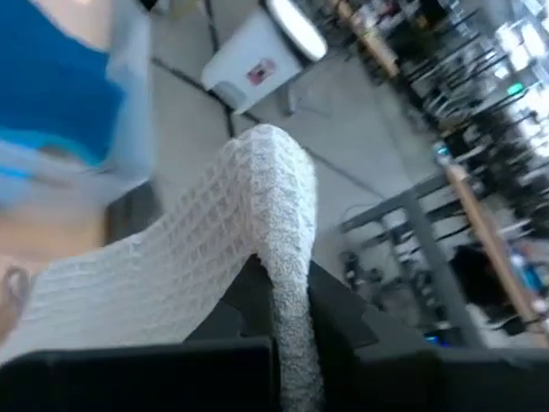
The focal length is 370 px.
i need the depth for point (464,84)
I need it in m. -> 5.051 m
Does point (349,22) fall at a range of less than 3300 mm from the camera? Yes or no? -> yes
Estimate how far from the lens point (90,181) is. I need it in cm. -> 21.6 cm
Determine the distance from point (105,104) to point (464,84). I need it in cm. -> 567.1 cm
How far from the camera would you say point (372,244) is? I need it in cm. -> 289.7 cm
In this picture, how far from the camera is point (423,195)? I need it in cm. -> 244.7 cm
